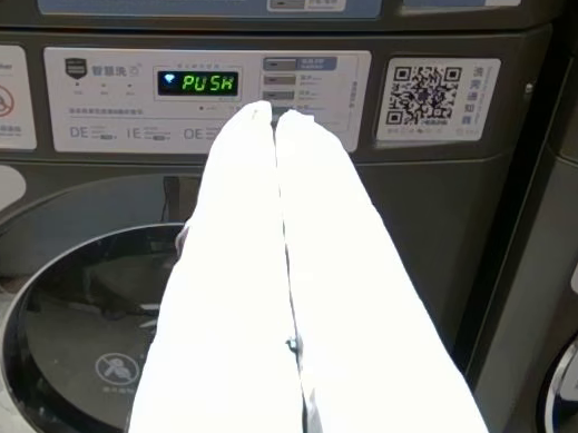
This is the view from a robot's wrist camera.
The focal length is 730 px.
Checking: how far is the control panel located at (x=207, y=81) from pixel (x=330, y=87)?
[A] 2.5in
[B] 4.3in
B

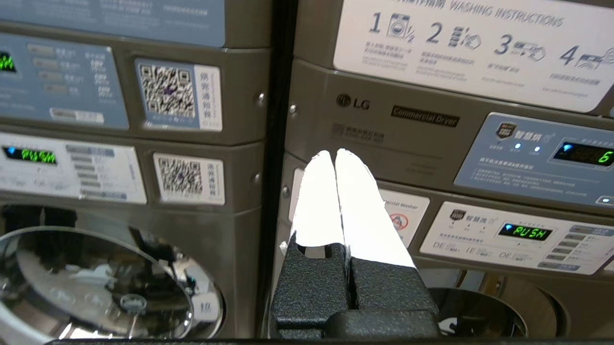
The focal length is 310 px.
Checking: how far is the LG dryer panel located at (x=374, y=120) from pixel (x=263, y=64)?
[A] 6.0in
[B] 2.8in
A

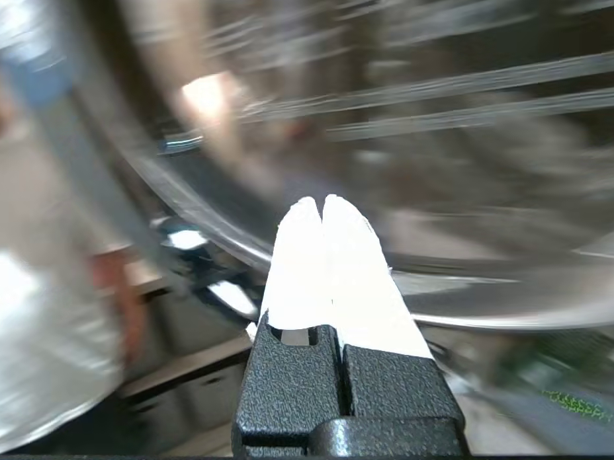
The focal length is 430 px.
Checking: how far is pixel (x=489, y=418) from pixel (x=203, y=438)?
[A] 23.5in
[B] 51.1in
B

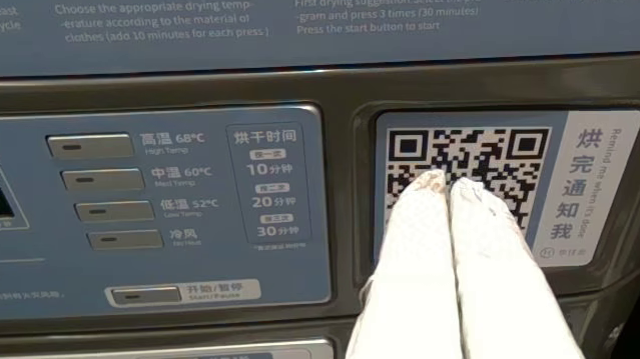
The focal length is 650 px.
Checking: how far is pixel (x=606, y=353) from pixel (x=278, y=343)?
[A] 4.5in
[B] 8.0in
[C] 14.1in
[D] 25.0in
B

